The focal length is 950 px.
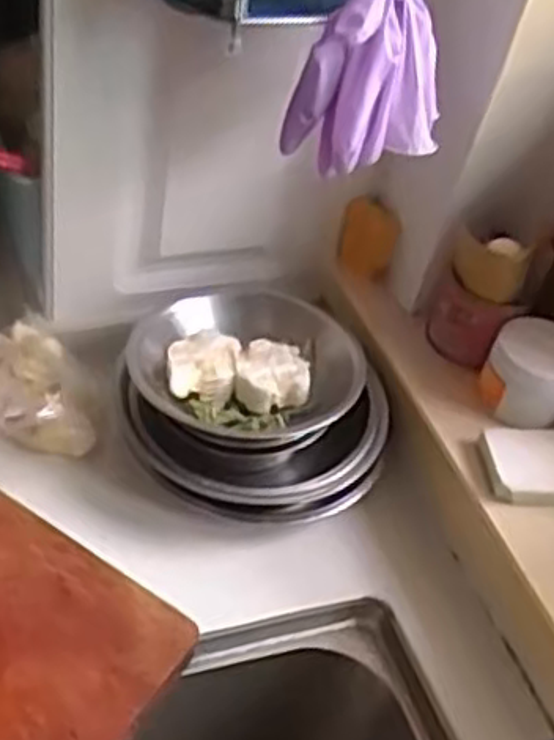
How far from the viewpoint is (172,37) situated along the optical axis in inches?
26.62

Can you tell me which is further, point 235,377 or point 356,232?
point 356,232

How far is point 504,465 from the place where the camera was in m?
0.72

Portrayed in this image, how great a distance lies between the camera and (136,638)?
0.64 m

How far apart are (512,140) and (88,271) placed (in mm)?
357

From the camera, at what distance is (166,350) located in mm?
763

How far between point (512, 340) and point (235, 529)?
25.9 centimetres

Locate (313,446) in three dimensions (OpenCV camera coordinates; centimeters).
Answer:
(2.7, 5.9, 74.6)

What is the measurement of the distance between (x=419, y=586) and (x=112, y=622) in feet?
0.90

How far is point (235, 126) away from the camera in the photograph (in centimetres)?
74.1

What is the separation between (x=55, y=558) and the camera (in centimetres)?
67.4

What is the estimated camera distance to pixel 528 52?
2.383 feet

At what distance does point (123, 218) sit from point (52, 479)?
0.22m

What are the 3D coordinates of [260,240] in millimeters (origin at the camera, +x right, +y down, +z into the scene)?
(-16, -112, 827)

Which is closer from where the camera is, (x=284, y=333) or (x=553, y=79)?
(x=553, y=79)

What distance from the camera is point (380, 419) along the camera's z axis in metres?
0.75

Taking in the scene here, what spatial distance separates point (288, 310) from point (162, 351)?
112 millimetres

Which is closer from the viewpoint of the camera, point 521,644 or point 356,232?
point 521,644

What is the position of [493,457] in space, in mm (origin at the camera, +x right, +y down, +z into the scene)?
(157, 64, 722)

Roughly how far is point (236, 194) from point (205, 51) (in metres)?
0.13

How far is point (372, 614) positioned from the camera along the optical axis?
2.429 ft
